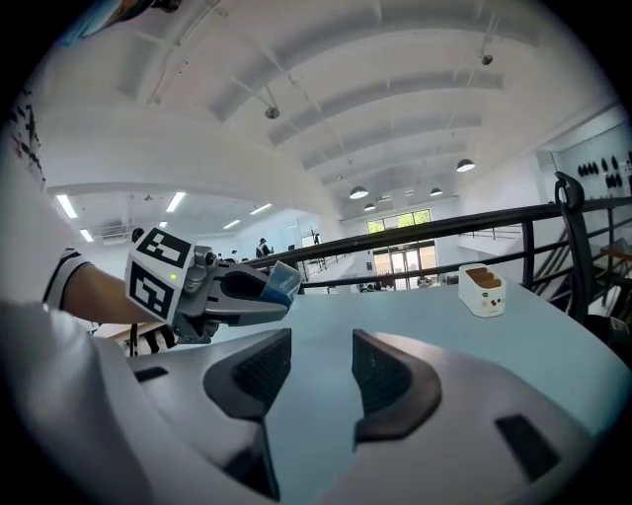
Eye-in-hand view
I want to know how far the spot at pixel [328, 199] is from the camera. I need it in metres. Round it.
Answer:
5.53m
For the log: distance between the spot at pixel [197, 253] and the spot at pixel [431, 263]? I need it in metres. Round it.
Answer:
7.25m
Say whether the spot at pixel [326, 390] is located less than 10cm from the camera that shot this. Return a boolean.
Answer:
False
